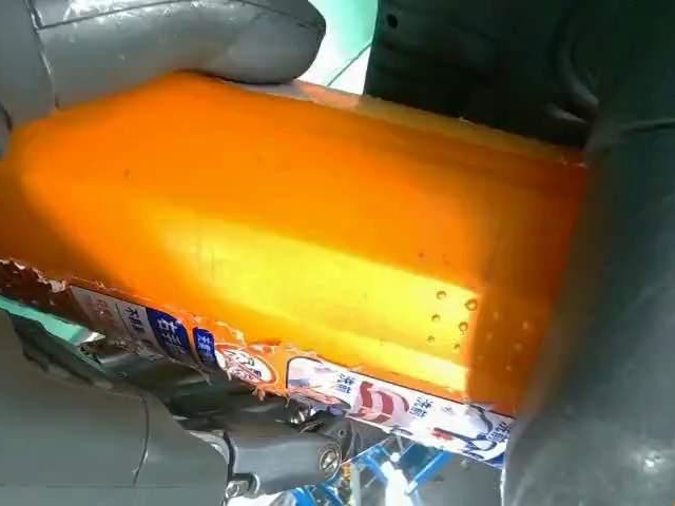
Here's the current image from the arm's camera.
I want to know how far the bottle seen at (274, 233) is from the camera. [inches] approximately 3.2 inches
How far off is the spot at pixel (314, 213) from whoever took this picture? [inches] approximately 3.2 inches
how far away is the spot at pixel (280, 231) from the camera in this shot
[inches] approximately 3.2 inches
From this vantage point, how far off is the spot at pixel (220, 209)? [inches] approximately 3.3 inches
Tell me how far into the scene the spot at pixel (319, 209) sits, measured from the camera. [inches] approximately 3.3 inches
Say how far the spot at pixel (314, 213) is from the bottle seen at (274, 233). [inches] approximately 0.3 inches
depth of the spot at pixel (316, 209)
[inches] approximately 3.3 inches
